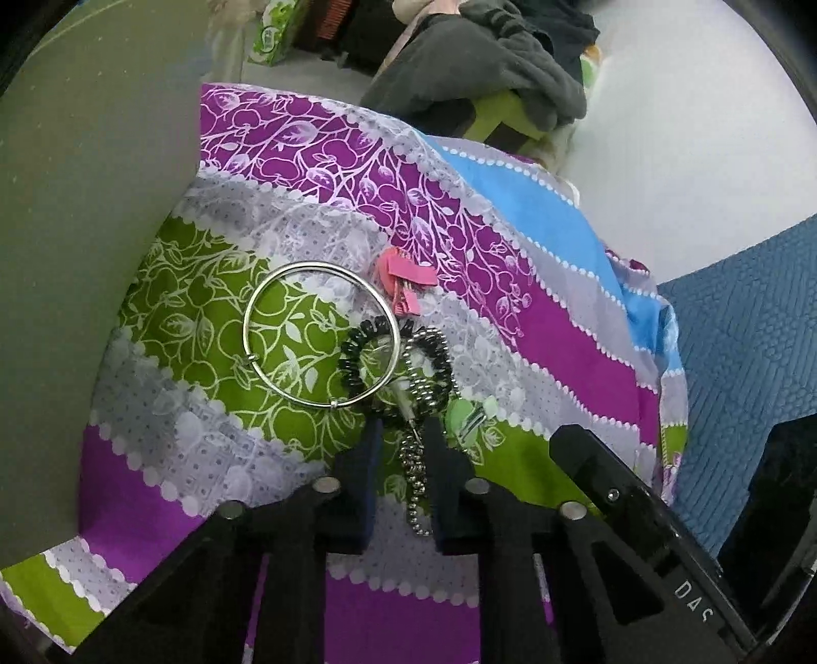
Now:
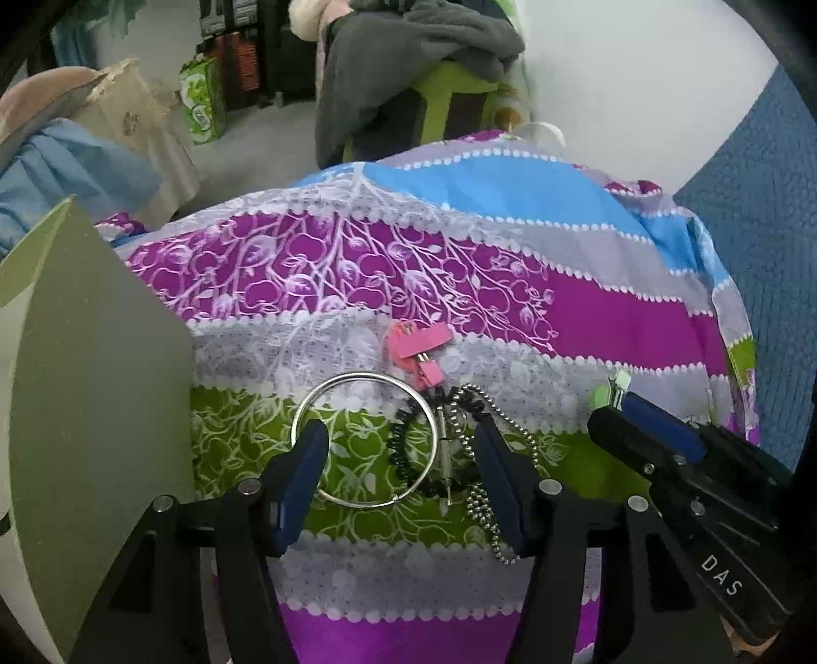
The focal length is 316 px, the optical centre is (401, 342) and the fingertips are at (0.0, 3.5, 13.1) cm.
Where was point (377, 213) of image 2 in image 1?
[415, 157]
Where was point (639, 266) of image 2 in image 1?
[608, 322]
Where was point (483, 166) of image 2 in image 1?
[511, 178]
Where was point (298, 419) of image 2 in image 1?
[265, 284]
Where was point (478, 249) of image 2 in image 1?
[484, 229]
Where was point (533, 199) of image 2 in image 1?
[542, 223]
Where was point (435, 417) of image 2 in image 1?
[398, 345]
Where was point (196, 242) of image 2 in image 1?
[249, 98]
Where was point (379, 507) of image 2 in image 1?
[311, 407]
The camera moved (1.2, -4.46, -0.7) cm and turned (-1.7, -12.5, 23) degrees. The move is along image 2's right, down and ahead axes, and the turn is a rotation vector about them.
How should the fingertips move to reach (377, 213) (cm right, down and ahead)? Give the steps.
Match in image 1: (415, 157)
Lens distortion: too large to triangulate
Depth ≈ 17.0 cm
Right of the camera ≈ -1.4 cm
Down from the camera ≈ -7.4 cm
From the fingertips = (right, down, depth) - fingertips = (-1.4, -7.4, 17.0) - (0.0, 3.5, 13.1) = (-1.4, -10.9, 3.9) cm
Between the fingers? no
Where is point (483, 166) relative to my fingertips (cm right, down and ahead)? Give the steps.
Match in image 1: (511, 178)
Lens distortion: too large to triangulate
Depth ≈ 22.3 cm
Right of the camera ≈ 6.7 cm
Down from the camera ≈ -14.5 cm
From the fingertips = (right, down, depth) - fingertips = (6.7, -14.5, 22.3) - (0.0, 3.5, 13.1) = (6.7, -18.0, 9.2) cm
Between the fingers? no
